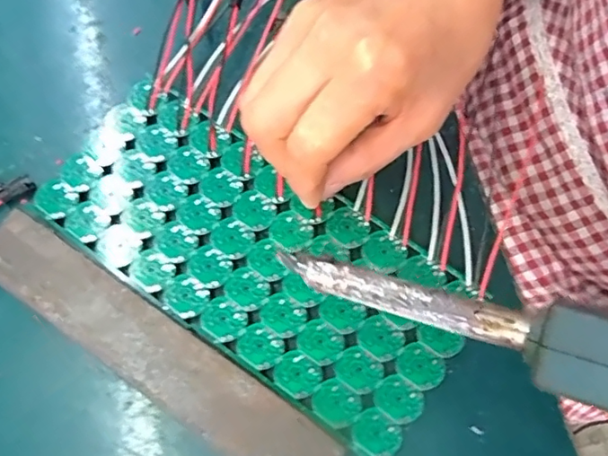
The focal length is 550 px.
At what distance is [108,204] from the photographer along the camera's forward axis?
28.3cm

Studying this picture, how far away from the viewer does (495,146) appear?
34.6cm

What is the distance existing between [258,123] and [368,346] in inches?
4.53

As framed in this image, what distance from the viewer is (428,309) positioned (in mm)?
187

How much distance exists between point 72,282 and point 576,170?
0.274 meters

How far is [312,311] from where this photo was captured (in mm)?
266

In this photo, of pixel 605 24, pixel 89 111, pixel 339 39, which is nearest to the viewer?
pixel 339 39

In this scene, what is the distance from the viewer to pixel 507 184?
34.2 cm

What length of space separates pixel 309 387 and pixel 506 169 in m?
0.187

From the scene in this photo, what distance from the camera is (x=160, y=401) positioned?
0.800 feet

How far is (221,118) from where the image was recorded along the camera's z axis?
29.6 cm

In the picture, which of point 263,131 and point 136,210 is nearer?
point 263,131

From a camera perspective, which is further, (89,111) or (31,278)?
(89,111)

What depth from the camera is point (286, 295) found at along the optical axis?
26.7 centimetres

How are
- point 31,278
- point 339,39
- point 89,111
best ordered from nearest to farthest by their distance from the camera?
point 339,39, point 31,278, point 89,111

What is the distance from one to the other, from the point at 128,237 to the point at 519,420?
208 millimetres

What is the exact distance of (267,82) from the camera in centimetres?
24.1

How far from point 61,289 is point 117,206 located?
0.051 m

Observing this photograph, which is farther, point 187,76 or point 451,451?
point 187,76

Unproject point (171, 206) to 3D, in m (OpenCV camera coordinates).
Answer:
(-0.068, -0.011, 0.281)

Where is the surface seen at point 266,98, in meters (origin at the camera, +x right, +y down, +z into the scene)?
(-0.016, -0.055, 0.237)

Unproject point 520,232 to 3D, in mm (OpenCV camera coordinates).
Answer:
(129, 3, 334)
